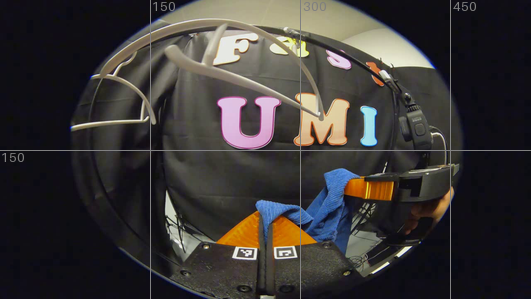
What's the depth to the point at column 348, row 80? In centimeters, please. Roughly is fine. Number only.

59

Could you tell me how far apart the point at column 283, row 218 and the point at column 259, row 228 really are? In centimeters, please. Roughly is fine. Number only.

3

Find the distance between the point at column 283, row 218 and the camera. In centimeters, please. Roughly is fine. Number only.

12

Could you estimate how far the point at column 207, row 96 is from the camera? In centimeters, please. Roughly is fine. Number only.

60

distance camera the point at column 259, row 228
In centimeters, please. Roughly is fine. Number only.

10

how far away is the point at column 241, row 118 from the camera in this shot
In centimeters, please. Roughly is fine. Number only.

61

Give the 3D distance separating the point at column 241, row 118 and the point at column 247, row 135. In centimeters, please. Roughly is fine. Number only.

10

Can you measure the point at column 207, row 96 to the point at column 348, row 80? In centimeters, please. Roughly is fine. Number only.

84

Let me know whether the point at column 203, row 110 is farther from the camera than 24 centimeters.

Yes.

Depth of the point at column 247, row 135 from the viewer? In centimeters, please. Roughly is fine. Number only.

62

